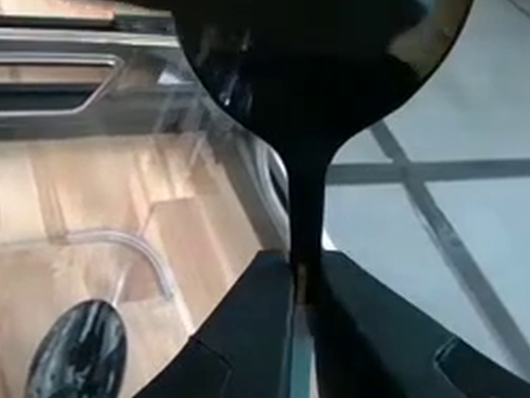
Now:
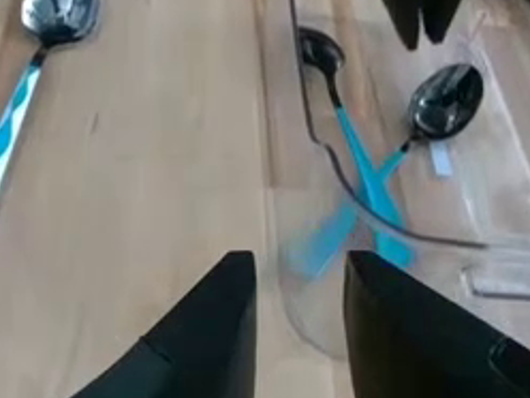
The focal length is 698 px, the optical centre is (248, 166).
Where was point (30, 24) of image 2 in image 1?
out of view
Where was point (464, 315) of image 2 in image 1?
on the gripper
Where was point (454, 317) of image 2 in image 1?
on the gripper
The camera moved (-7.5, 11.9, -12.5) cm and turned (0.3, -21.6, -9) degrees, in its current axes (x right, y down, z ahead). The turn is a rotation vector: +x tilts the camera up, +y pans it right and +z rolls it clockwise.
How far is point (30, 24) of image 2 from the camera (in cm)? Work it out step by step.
In image 1: out of view, so can't triangulate
Depth by eye ≈ 37.3 cm
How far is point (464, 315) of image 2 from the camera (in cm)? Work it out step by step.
In image 1: it moves with the camera, so can't triangulate
Depth by eye ≈ 8.3 cm
